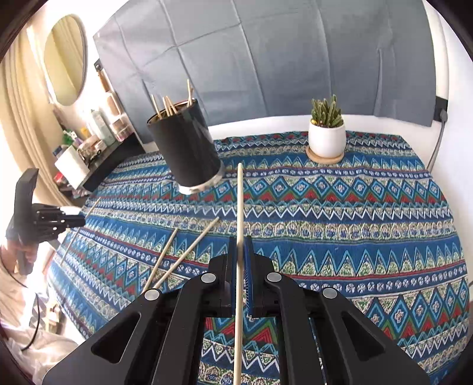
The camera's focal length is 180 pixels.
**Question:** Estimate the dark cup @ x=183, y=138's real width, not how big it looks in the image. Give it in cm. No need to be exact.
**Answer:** 10 cm.

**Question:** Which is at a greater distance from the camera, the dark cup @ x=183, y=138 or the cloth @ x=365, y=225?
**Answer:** The dark cup.

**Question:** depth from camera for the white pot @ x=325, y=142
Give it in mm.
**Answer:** 291 mm.

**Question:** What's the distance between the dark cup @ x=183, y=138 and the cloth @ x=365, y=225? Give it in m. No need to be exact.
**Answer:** 0.32 m.

